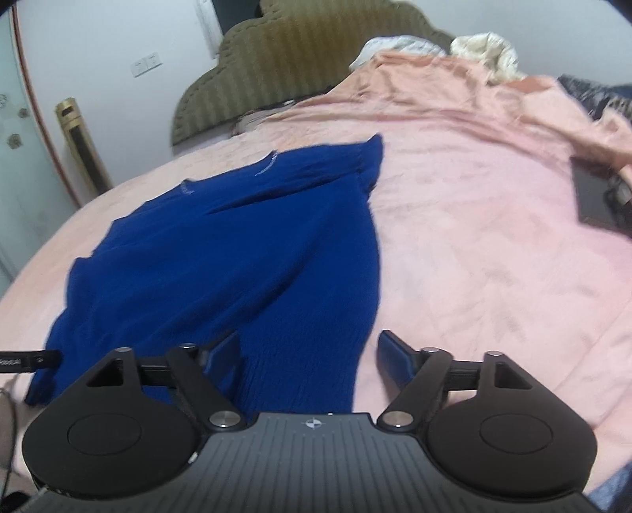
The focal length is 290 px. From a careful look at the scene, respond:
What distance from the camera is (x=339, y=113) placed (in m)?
0.577

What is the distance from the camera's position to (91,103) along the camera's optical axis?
3.679 feet

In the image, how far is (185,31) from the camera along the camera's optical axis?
1117 millimetres

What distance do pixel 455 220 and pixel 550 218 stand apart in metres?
0.097

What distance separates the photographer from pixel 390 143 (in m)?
0.389

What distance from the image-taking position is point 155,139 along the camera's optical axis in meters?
1.378

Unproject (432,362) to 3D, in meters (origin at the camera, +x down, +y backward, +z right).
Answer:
(0.032, -0.086, 0.039)

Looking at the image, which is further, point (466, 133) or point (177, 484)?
point (466, 133)

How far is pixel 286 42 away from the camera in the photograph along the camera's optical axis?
1.276 metres

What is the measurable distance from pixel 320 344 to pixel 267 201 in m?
0.195

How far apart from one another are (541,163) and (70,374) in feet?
1.839

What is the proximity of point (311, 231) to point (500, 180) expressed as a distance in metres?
0.211

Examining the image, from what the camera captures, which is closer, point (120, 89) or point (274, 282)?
point (274, 282)

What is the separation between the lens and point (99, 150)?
127.4 cm

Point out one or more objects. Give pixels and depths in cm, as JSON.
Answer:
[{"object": "peach blanket", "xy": [454, 91], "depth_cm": 53.1}, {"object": "olive padded headboard", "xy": [277, 59], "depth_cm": 132.0}, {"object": "sweater", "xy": [221, 257], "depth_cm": 25.9}]

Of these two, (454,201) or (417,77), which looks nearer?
(454,201)

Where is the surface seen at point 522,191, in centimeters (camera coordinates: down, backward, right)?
(-7.2, -23.4, 21.1)

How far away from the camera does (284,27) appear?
1.221 meters
